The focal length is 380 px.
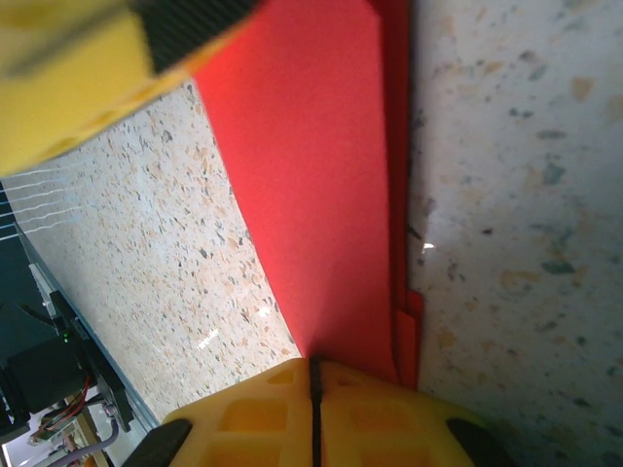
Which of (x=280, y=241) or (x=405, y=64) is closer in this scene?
(x=405, y=64)

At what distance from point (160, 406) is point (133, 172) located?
182 millimetres

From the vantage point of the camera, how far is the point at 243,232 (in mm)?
99

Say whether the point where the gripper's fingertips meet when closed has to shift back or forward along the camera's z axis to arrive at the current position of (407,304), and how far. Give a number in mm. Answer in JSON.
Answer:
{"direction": "back", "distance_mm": 27}

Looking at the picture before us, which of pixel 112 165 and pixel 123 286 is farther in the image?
pixel 123 286

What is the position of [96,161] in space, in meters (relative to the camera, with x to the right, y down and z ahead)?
(-0.098, -0.034, 0.171)

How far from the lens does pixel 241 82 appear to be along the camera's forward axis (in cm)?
7.1

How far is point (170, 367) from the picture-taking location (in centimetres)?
19.9

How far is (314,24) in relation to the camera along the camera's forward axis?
0.055m

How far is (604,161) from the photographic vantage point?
0.040 metres

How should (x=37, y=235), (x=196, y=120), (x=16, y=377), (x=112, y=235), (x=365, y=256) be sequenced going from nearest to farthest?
(x=365, y=256)
(x=196, y=120)
(x=112, y=235)
(x=16, y=377)
(x=37, y=235)

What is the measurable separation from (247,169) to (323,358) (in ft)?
0.150

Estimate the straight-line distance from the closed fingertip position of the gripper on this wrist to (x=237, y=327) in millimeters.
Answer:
39

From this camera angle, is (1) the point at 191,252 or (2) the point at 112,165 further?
(2) the point at 112,165

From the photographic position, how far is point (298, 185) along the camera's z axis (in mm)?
71

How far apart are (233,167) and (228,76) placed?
2.0cm

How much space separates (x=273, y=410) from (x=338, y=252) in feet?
0.102

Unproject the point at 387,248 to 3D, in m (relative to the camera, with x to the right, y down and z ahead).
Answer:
(0.012, 0.002, 0.062)

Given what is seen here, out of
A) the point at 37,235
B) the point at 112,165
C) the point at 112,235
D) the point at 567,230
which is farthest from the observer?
the point at 37,235

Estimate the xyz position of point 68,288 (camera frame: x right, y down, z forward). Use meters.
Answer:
(-0.252, 0.053, 0.390)

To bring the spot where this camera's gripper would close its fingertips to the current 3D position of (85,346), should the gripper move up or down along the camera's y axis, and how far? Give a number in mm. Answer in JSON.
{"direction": "down", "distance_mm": 77}

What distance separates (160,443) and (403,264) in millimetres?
46

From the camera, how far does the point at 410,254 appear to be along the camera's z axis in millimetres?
63

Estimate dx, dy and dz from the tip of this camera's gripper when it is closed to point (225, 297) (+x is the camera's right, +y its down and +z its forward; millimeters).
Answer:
(-29, -16, 27)

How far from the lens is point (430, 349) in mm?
66

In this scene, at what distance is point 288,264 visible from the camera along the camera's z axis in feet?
0.275

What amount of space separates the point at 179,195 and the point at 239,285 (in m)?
0.035
